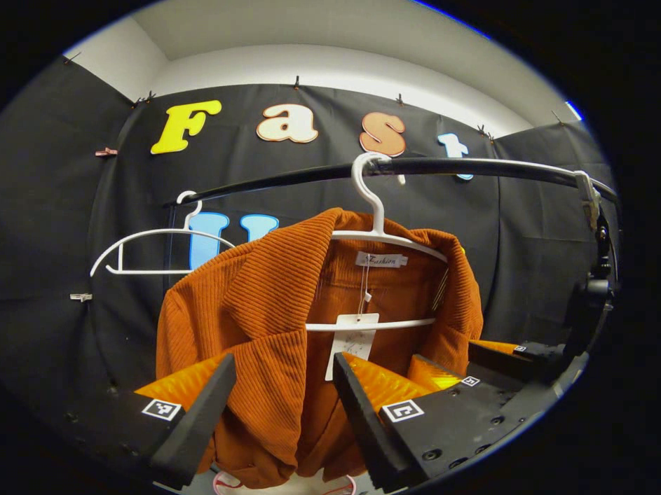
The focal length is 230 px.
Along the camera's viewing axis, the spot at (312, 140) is 0.72 m out.
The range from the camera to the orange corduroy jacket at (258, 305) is 0.16 m.
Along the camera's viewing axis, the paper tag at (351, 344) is 0.21 m out.
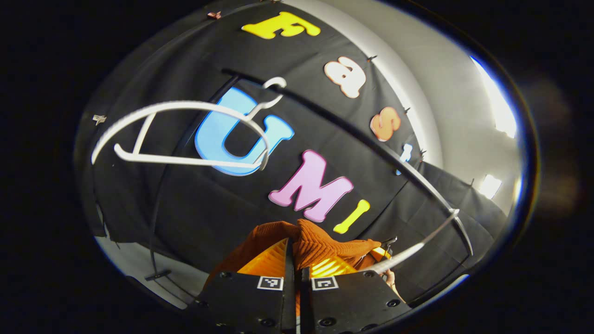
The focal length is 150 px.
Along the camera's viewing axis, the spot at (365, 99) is 0.59 m out.
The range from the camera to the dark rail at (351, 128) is 0.17 m.
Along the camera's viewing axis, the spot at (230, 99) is 0.41 m out.
